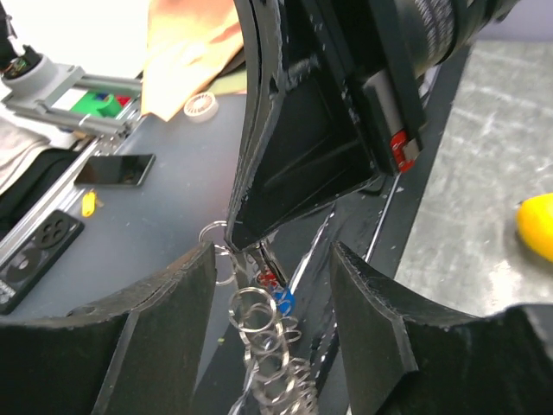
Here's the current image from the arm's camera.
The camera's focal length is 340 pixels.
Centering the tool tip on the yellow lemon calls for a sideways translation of 257 mm to the right.
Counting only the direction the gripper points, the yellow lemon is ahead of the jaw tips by 129 mm.
